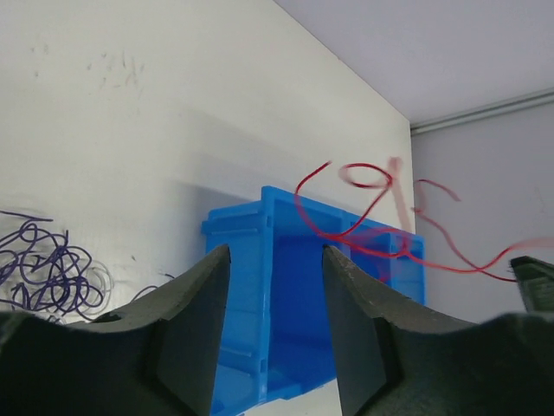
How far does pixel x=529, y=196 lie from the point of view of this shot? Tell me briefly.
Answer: From where the picture was taken, pixel x=529, y=196 is about 83.7 centimetres away.
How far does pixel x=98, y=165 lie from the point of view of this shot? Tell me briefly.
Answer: From where the picture was taken, pixel x=98, y=165 is about 32.7 centimetres away.
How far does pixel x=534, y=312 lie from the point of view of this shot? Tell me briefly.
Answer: From where the picture was taken, pixel x=534, y=312 is about 24.1 centimetres away.
